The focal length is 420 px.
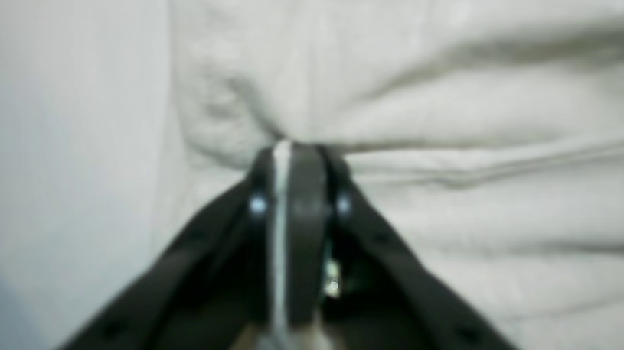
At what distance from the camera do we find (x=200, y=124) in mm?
113

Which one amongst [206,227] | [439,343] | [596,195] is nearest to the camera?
[439,343]

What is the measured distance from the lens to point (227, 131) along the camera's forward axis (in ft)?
0.371

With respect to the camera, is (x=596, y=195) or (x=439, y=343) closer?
(x=439, y=343)

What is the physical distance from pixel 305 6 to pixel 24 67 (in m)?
0.086

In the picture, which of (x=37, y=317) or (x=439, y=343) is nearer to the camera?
(x=439, y=343)

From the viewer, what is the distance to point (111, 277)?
0.419 ft

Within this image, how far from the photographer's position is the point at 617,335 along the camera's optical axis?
116mm

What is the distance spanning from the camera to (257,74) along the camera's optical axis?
0.110m

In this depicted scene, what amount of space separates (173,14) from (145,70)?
0.058 ft

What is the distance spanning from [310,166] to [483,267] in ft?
0.187

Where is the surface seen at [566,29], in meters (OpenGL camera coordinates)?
(0.063, 0.036, -0.109)

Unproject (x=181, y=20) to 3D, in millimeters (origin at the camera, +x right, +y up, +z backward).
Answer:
(-35, 41, -112)

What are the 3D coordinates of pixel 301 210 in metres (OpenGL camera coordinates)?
(-0.003, -0.008, -0.097)

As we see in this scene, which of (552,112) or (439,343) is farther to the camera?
(552,112)

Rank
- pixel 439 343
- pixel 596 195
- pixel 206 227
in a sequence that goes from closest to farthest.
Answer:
1. pixel 439 343
2. pixel 206 227
3. pixel 596 195

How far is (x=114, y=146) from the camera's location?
0.401 ft

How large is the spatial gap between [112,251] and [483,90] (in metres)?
0.118

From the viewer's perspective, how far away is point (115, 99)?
0.395 ft

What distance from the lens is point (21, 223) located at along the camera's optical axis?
128 mm

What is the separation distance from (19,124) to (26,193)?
0.022m

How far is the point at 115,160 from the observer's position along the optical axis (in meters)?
0.123

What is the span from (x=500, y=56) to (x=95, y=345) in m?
0.113
